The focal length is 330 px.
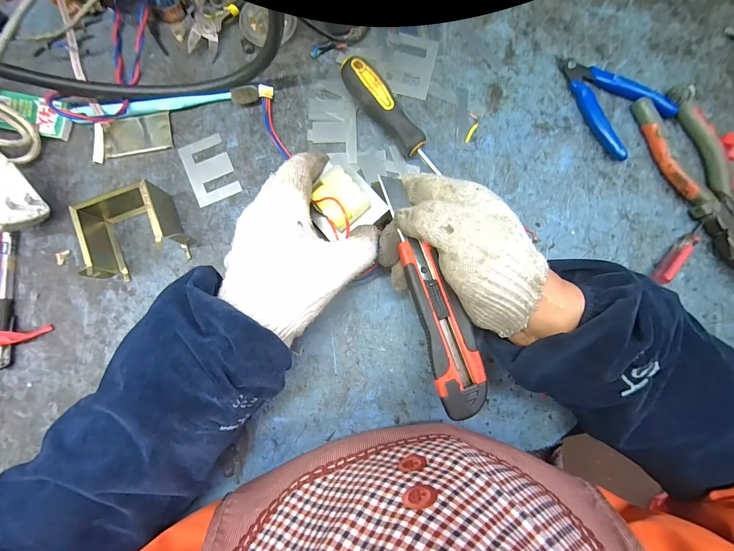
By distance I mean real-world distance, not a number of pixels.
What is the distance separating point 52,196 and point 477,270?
403 millimetres

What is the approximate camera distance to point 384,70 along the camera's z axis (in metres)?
0.34

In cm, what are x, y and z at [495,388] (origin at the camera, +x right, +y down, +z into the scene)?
(11.7, 10.3, 29.7)

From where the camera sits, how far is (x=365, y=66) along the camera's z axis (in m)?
0.30

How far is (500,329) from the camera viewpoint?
0.825 feet

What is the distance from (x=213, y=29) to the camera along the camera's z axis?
0.33 meters

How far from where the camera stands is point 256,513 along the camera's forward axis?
0.20 meters

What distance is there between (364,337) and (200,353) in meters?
0.14

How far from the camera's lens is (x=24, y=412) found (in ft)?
0.97

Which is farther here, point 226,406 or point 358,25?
point 358,25

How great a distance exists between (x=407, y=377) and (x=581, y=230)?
22.0cm

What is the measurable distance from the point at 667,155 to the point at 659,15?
17.0cm

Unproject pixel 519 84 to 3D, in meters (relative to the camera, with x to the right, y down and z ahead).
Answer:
(0.157, -0.197, 0.335)

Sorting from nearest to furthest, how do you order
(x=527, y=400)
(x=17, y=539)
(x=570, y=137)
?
(x=17, y=539) < (x=527, y=400) < (x=570, y=137)

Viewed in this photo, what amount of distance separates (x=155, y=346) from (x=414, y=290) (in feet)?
0.60

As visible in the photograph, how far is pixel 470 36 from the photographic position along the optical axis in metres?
0.34

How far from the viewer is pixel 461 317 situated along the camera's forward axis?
25.4cm

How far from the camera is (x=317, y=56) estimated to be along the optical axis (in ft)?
1.11

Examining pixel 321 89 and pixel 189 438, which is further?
pixel 321 89

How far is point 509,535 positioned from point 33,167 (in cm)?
48.7

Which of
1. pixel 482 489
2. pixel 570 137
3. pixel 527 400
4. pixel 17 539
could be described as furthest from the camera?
pixel 570 137

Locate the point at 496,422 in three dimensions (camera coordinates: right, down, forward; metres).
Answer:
(0.116, 0.132, 0.292)

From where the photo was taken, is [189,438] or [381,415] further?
[381,415]
